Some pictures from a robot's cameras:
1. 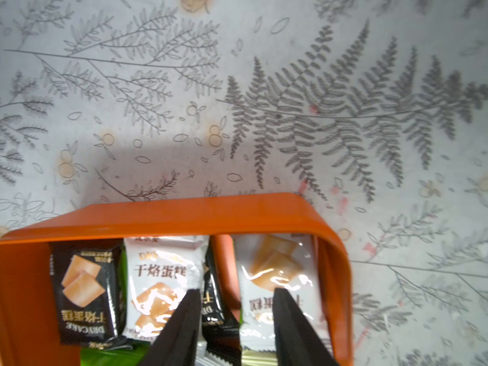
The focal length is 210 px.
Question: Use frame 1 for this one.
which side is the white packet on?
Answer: left

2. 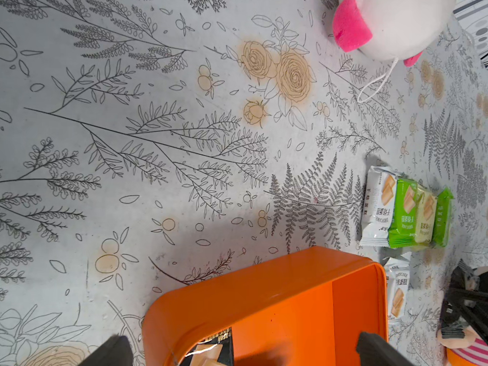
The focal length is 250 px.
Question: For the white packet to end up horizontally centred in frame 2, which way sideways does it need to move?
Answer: left

